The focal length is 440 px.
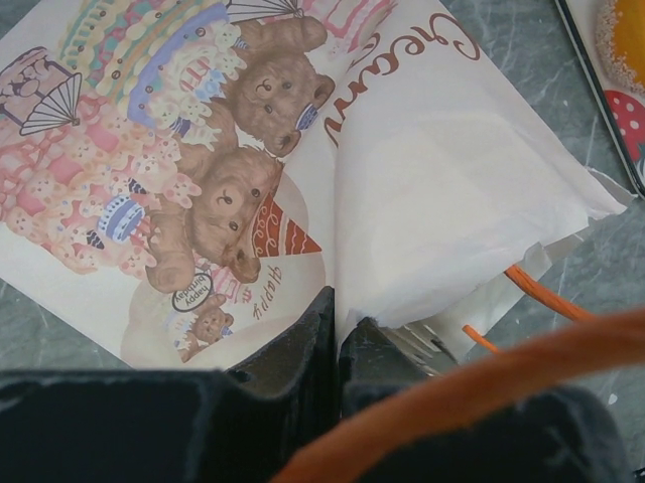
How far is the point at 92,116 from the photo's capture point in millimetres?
305

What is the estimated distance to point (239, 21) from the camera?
0.310 meters

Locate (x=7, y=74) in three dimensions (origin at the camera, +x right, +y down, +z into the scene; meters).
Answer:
(-0.206, -0.110, 0.303)

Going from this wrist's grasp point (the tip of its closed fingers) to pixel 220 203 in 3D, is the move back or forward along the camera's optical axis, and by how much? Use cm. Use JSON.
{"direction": "forward", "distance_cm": 14.7}

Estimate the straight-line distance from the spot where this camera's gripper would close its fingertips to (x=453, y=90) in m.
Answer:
0.085

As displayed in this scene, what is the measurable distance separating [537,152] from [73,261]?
0.293 metres

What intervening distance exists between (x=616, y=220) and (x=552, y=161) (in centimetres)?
30.2

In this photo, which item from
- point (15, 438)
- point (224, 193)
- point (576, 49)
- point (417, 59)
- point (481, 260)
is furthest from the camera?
point (576, 49)

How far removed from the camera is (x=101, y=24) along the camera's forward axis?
0.306 meters

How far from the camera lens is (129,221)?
0.303 metres

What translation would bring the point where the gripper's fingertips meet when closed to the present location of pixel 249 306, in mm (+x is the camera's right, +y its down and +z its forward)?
(-52, 22, 129)

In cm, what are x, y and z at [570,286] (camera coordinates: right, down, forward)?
(22.2, 4.0, 36.9)

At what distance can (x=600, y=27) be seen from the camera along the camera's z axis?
353mm

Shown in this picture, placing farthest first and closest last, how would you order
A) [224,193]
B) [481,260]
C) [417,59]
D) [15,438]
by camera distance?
[224,193] > [417,59] > [481,260] > [15,438]

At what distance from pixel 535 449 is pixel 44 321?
344 millimetres

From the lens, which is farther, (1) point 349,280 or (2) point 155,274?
(2) point 155,274

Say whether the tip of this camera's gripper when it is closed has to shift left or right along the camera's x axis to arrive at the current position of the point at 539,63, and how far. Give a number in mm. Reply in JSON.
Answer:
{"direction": "right", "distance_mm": 184}

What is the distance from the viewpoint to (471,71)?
158 mm

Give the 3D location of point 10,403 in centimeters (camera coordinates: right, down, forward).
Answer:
(-2.4, 1.2, 3.5)

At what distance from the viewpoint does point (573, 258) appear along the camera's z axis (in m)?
0.371

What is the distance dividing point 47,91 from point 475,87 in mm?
285

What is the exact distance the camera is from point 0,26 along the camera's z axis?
0.996 ft

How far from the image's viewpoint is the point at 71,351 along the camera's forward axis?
0.308m

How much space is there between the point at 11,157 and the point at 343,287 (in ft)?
0.916

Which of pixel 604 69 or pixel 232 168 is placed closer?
pixel 232 168

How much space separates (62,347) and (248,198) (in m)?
0.162

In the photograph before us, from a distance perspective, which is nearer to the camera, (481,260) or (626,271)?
(481,260)
